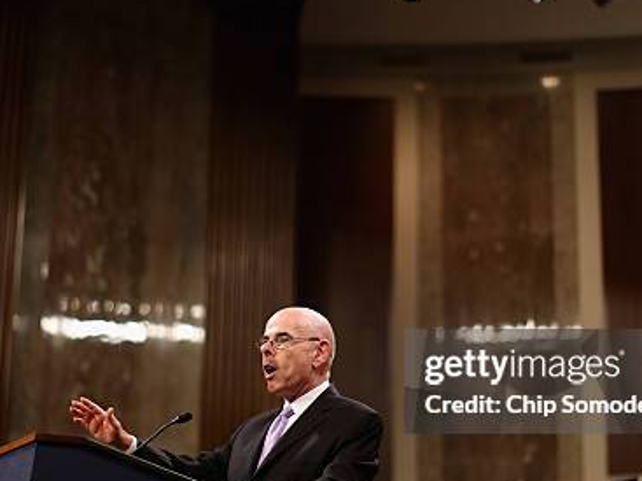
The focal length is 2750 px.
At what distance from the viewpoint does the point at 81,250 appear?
48.2 ft

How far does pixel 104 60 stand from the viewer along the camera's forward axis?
50.0ft

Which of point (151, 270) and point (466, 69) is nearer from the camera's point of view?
point (151, 270)

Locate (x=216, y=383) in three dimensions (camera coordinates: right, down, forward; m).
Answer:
(-0.55, 0.76, 14.47)

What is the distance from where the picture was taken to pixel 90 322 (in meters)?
14.5

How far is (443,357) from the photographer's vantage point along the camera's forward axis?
1333cm

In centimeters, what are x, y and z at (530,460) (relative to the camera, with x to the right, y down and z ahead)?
(128, 134, 1675)

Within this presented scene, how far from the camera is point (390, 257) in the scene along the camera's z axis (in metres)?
17.5

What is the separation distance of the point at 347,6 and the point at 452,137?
1409mm

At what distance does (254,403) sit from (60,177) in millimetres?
1646

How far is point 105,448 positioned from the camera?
5.77 metres

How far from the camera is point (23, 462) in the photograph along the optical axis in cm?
567

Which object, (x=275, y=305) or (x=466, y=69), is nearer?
(x=275, y=305)

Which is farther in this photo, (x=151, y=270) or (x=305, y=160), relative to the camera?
(x=305, y=160)

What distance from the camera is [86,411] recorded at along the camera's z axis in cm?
692

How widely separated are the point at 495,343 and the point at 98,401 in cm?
215

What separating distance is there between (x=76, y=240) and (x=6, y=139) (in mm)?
658

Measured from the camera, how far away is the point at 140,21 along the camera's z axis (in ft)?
50.6

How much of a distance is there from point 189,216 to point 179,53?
0.98m

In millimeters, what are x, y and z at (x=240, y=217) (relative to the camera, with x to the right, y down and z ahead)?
(-439, -124, 14984)

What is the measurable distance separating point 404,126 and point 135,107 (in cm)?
316
